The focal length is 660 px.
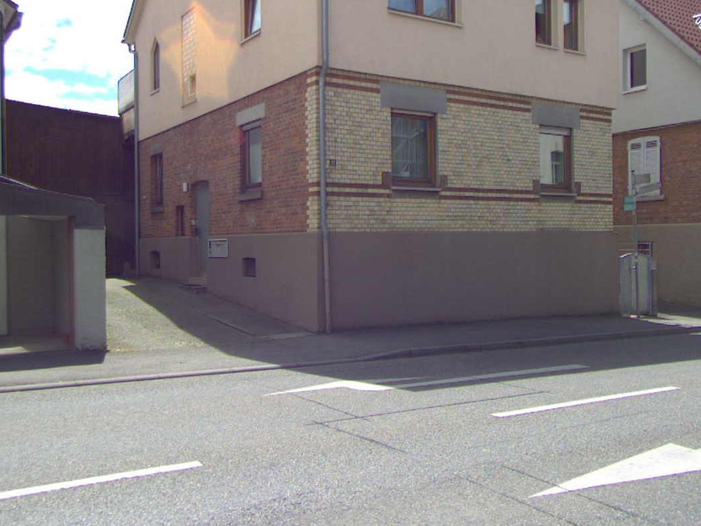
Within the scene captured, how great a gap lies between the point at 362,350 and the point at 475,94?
6.65 m

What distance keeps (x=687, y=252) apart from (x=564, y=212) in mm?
6623

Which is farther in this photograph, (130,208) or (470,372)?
(130,208)

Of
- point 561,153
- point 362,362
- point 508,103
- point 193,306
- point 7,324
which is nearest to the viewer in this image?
point 362,362

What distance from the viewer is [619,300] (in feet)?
56.1

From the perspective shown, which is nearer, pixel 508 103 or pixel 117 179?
pixel 508 103

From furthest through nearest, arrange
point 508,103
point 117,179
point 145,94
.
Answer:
point 117,179
point 145,94
point 508,103

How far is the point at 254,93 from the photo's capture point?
42.4 feet

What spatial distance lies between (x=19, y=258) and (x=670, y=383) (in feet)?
30.7

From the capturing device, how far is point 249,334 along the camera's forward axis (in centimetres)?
1066

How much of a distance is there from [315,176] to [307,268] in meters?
1.55

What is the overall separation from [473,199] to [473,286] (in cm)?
167

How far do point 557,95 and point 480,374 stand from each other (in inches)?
359

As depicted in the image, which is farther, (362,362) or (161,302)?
(161,302)

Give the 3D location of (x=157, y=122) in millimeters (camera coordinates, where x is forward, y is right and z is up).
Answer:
(16952, -5177, 3617)

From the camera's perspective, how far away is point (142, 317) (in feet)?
37.7

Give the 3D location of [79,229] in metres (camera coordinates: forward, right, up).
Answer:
(8.85, -3.83, 0.46)

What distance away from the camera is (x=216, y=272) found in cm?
1436

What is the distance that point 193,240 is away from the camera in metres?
15.7

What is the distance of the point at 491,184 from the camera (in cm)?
1420

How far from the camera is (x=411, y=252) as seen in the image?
12808mm

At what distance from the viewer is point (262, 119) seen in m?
12.8

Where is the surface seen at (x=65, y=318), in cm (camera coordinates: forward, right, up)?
(943, -431, -81)
